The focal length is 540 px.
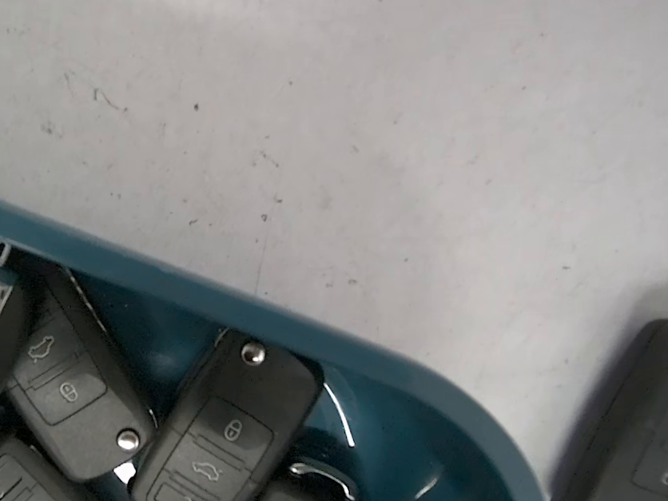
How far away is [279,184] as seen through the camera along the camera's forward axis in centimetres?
15.8

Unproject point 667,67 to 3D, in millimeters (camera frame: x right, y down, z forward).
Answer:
(81, -43, 184)

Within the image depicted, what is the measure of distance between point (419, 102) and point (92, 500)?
13.9 centimetres

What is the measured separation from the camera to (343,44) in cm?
15.9

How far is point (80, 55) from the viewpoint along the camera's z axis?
0.139 metres

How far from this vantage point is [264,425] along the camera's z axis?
14.3 centimetres

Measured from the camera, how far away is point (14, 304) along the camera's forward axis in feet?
0.368

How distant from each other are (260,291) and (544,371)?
0.286 ft

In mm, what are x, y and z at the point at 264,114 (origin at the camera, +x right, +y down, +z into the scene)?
(-20, -35, 155)

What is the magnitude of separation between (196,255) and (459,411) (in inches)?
3.15

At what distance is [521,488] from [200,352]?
0.082 metres

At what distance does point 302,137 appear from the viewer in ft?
0.521

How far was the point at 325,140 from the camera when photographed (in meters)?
0.161

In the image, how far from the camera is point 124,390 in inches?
5.23

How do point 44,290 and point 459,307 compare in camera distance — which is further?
point 459,307

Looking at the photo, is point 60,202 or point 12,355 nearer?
point 12,355

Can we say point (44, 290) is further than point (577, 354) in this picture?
No

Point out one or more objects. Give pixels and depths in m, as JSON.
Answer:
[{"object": "spare black key", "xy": [662, 434], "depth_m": 0.178}]
